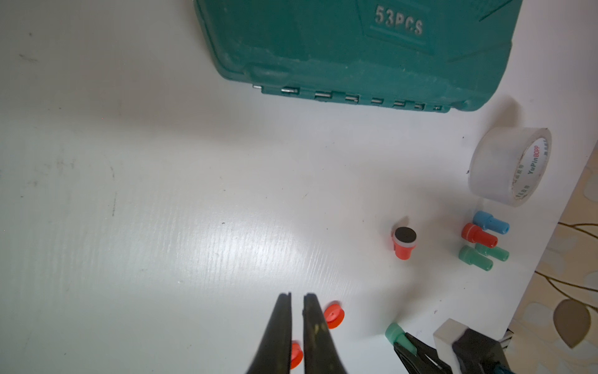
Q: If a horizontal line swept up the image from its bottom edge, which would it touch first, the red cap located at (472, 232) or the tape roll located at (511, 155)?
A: the red cap
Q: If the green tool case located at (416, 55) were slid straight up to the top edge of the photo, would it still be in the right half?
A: yes
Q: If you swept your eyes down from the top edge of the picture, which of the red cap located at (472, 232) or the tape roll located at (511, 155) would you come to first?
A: the tape roll
